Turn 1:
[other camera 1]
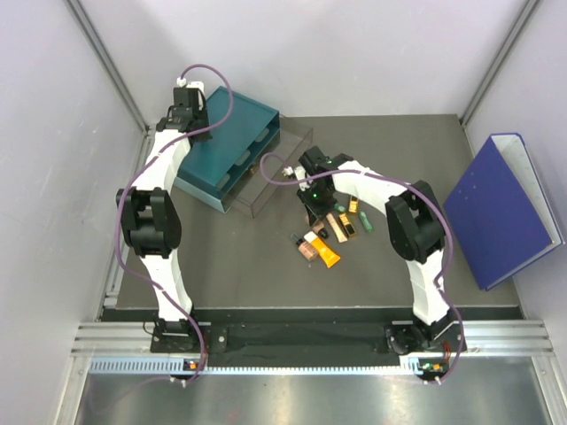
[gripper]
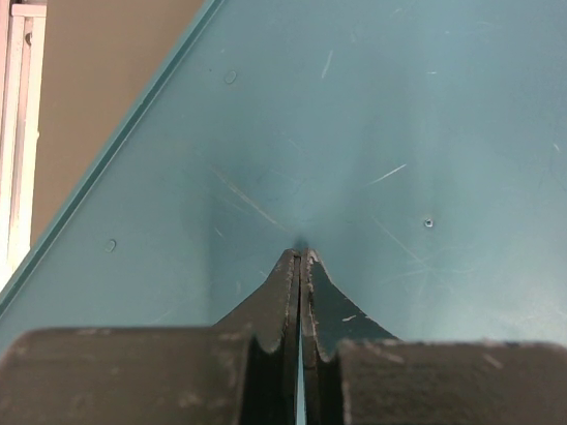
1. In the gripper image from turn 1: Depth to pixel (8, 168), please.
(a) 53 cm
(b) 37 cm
(b) 37 cm
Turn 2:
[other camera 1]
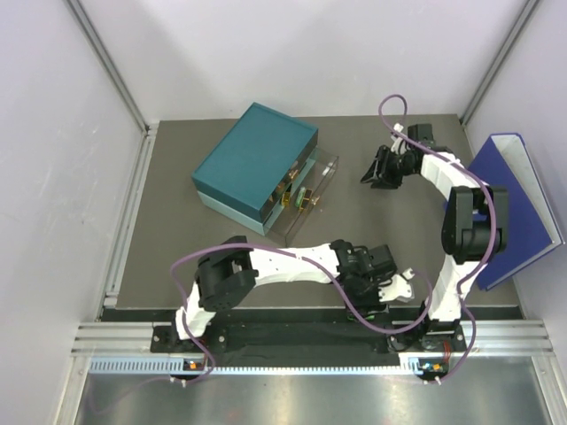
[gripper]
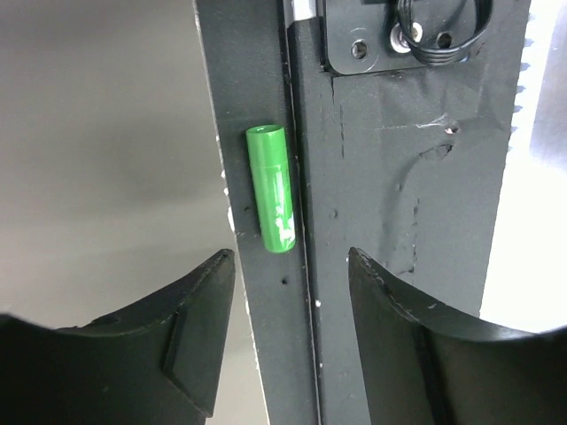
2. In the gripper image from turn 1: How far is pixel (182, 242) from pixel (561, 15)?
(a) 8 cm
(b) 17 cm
(b) 17 cm
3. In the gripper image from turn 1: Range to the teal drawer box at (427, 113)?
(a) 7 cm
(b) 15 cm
(b) 15 cm
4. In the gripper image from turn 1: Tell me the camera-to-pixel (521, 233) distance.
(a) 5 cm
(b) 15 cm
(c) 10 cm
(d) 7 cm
(b) 15 cm
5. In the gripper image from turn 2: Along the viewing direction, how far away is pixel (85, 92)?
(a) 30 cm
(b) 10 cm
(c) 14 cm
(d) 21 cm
(c) 14 cm
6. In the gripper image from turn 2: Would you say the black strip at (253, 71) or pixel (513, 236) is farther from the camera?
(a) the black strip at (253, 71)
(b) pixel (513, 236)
(b) pixel (513, 236)
